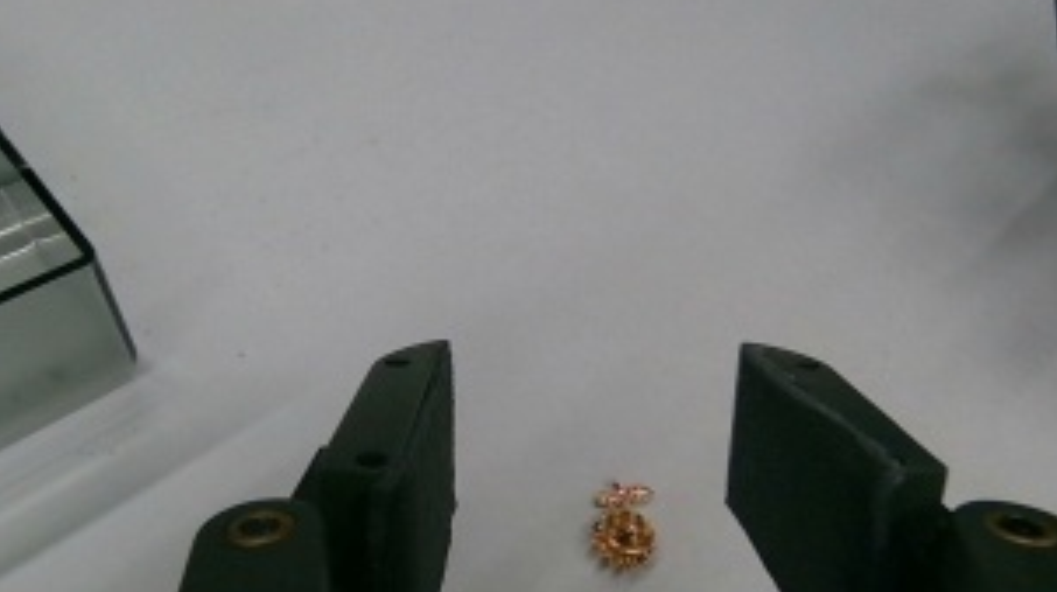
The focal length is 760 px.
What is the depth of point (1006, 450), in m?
0.202
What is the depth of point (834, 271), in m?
0.222
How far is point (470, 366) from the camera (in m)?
0.182
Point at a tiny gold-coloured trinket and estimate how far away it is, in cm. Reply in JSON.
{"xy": [624, 527], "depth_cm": 16.7}
